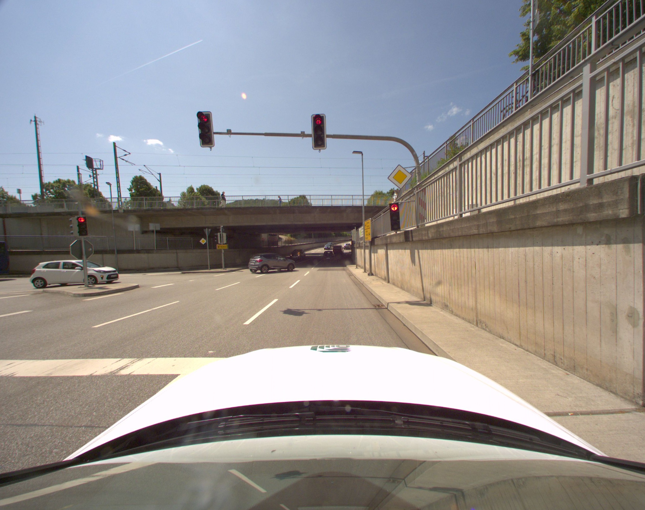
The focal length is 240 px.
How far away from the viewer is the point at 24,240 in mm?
23764

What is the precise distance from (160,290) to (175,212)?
1712 centimetres

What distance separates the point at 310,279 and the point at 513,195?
1186 centimetres

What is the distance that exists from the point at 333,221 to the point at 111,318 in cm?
2512

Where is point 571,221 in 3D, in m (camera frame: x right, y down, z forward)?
(2.50, -0.33, 2.46)

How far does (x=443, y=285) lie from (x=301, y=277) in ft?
36.1

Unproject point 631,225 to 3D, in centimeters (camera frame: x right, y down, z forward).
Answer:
(262, -23, 208)

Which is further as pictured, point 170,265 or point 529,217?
point 170,265

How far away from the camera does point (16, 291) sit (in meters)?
12.5

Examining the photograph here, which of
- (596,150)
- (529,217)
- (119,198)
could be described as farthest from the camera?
(119,198)

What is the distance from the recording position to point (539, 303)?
3029 mm

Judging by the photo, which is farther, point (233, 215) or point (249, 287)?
point (233, 215)

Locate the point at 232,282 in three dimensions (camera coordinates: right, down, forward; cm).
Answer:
(-522, 159, 1333)

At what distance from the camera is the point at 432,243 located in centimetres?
611

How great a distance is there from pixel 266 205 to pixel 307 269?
8.96 m

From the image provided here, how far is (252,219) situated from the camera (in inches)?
1110

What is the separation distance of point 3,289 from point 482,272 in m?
22.5

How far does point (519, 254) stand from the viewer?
331 cm

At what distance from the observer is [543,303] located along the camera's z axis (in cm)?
297

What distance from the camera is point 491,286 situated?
394cm

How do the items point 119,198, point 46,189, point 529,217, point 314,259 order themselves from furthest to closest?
point 46,189
point 314,259
point 119,198
point 529,217

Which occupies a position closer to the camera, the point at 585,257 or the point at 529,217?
the point at 585,257

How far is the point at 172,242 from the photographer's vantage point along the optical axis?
3096cm
